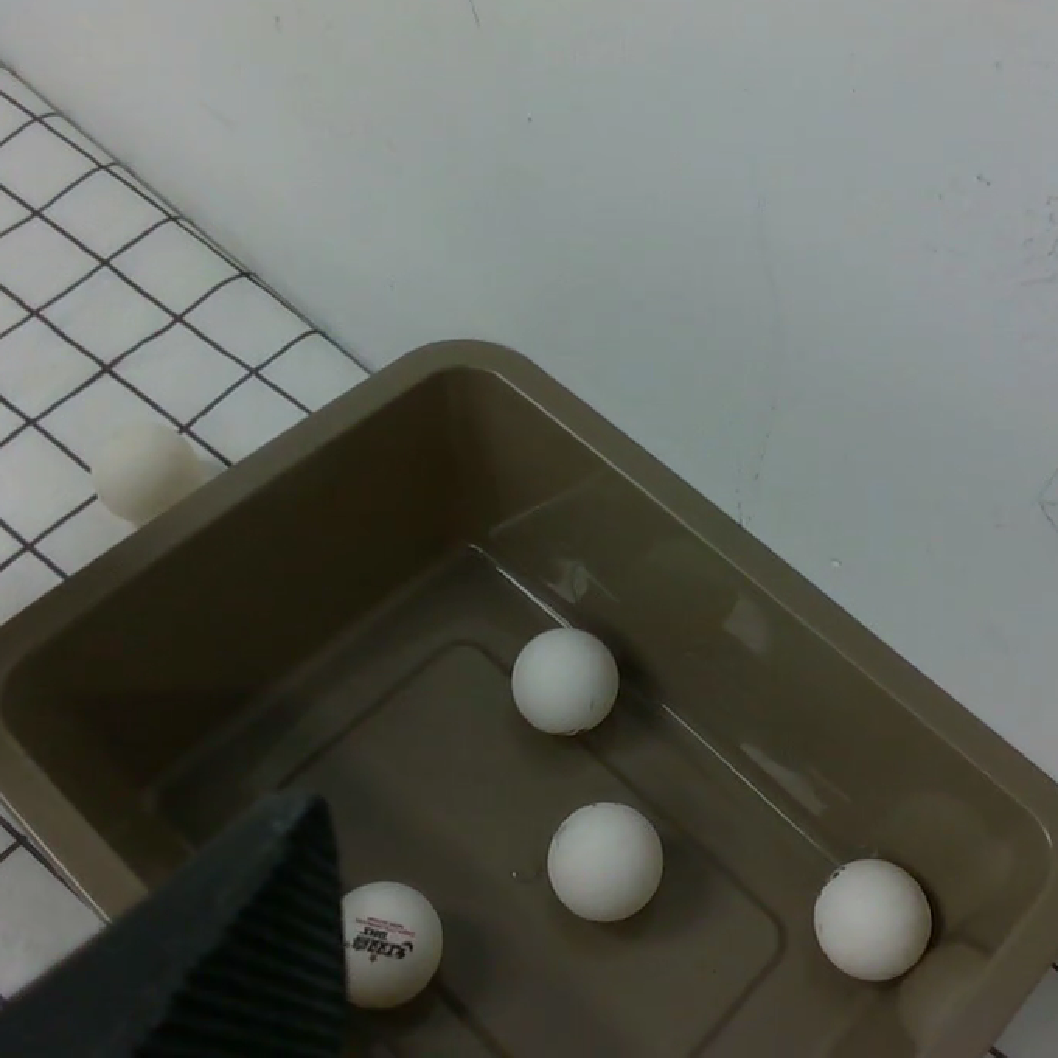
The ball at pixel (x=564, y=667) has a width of 4.0 cm.
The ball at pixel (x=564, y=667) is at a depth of 52.3 cm.
